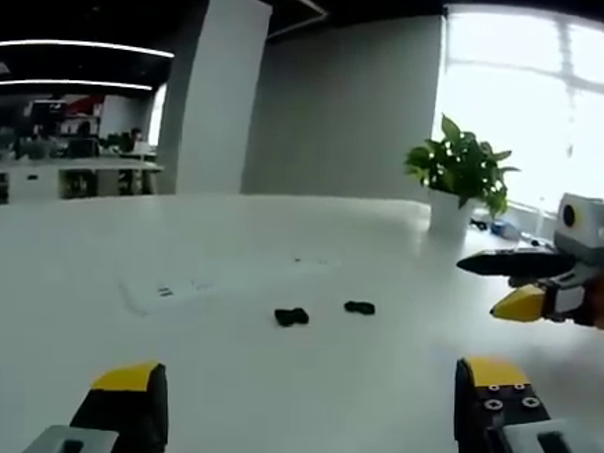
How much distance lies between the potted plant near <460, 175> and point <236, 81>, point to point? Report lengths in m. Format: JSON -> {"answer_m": 2.37}
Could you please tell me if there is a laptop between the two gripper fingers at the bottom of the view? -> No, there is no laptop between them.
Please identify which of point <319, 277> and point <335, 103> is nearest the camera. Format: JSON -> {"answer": "point <319, 277>"}
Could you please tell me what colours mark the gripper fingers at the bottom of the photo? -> Yellow and black
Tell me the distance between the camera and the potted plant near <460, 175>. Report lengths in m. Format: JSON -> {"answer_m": 0.74}
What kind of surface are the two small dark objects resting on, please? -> A white tabletop
